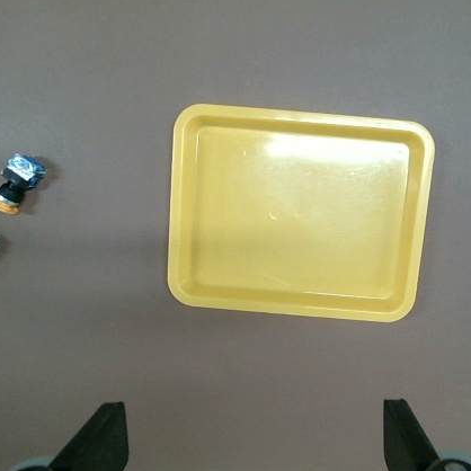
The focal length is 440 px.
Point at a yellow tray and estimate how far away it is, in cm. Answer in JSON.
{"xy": [300, 207], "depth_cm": 59.4}
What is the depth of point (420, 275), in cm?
60.4
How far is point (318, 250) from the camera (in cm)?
60.3
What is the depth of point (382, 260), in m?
0.60
